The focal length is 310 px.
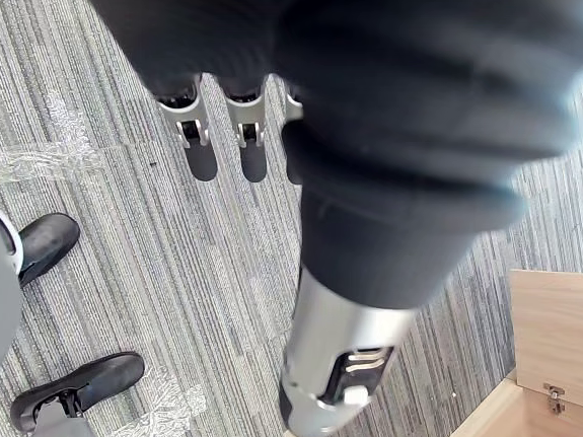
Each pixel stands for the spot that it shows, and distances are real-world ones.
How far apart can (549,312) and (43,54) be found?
4.822 ft

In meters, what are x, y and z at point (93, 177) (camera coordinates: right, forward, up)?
(-0.346, 0.539, 0.071)

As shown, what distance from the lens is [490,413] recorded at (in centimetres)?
103.5

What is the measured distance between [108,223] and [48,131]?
175 mm

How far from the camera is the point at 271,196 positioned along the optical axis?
0.711 m

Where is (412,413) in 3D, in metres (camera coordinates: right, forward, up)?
(0.363, 0.906, -0.586)

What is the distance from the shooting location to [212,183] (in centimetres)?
64.1

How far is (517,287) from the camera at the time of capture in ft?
3.567

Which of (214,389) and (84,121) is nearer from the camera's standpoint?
(84,121)

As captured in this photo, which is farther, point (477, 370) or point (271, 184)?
point (477, 370)

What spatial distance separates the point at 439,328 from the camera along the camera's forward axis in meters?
1.001

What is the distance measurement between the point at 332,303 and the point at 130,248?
585 mm

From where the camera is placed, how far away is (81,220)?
0.527 m

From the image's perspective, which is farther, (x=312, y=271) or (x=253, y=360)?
(x=253, y=360)

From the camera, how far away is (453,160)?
44mm

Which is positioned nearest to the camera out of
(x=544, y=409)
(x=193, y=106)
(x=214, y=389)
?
(x=193, y=106)

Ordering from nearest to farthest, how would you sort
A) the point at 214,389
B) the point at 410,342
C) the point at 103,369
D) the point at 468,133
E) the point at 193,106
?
the point at 468,133 → the point at 193,106 → the point at 103,369 → the point at 214,389 → the point at 410,342

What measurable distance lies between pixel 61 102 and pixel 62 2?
17.5 centimetres

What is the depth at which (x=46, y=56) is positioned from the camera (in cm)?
51.8

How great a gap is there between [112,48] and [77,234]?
340 mm

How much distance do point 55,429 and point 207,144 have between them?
0.486 metres

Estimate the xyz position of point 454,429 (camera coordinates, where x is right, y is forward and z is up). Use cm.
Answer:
(55.3, 101.7, -71.5)

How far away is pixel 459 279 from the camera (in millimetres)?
1084
